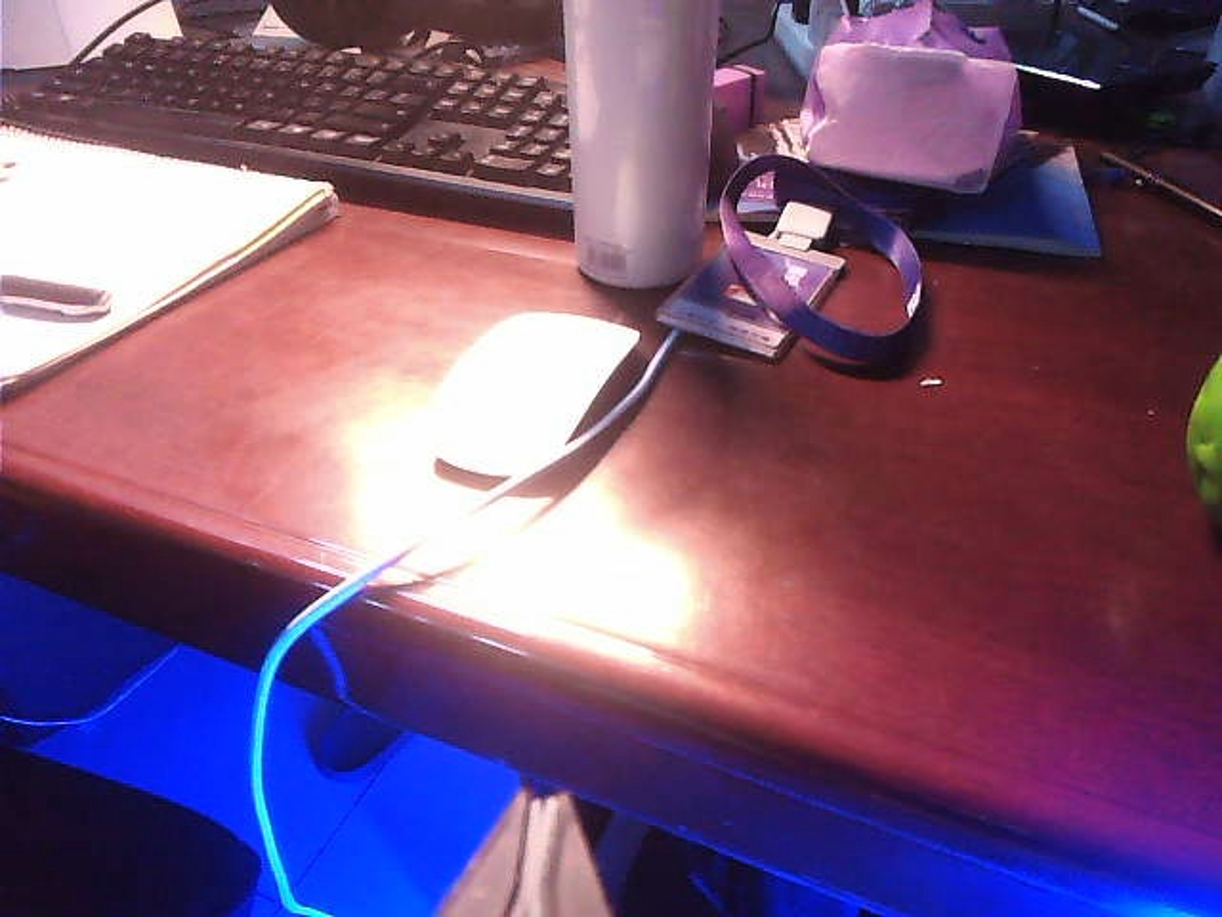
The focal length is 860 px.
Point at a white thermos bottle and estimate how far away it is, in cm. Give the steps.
Position in the image: (638, 56)
Opposite edges: (571, 144), (709, 144)
Size in pixels = 709 - 571 = 138 px
True size: about 6.3 cm
Depth = focal length * true size / size in pixels = 860 * 6.3 / 138 = 39.3 cm
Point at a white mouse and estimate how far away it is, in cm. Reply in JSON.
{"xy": [516, 396], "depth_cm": 32.8}
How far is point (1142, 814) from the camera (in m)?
0.209
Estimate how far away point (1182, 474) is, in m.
0.310
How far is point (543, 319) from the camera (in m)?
0.376
